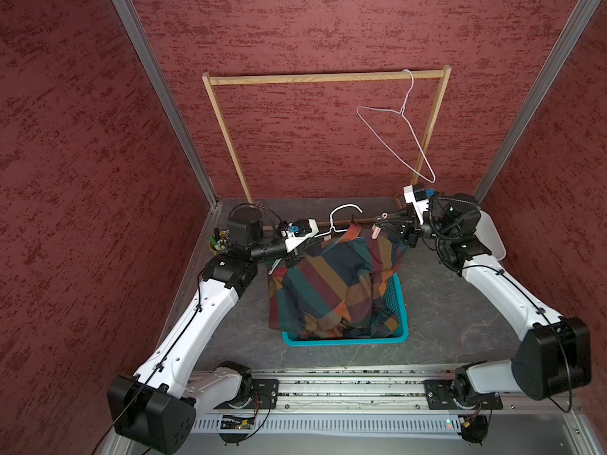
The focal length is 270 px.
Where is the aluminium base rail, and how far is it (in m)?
(363, 408), 0.738 m
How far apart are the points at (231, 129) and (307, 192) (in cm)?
40.3
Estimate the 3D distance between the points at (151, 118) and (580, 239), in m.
1.29
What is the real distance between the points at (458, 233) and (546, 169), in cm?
51.3
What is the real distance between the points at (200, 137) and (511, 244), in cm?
123.3
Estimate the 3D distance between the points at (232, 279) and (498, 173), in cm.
109.4
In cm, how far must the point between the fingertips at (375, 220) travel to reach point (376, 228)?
2.1
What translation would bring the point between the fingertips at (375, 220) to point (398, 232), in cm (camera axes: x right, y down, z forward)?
5.3, 3.2, -1.1
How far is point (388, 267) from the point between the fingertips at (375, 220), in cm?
14.1
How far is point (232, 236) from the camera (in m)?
0.54
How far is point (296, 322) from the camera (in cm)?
70.3
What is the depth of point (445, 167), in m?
1.12
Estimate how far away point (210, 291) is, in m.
0.49
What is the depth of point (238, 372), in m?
0.65
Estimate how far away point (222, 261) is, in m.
0.53
